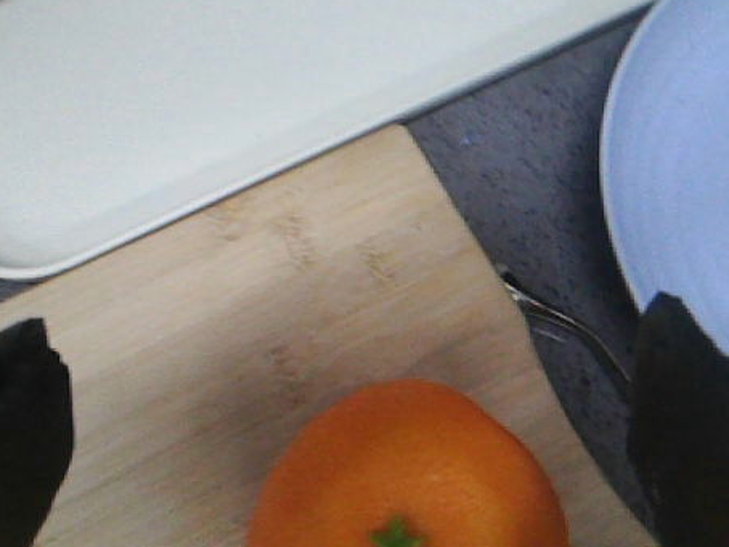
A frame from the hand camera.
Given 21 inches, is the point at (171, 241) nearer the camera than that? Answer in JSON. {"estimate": true}
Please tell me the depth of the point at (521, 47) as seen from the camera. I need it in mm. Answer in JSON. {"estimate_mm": 277}
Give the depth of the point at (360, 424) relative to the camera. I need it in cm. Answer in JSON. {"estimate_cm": 17.7}
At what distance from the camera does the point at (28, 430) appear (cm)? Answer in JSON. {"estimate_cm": 9.0}
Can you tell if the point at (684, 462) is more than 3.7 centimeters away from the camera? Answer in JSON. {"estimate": true}
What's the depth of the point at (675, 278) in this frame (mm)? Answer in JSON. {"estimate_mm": 246}
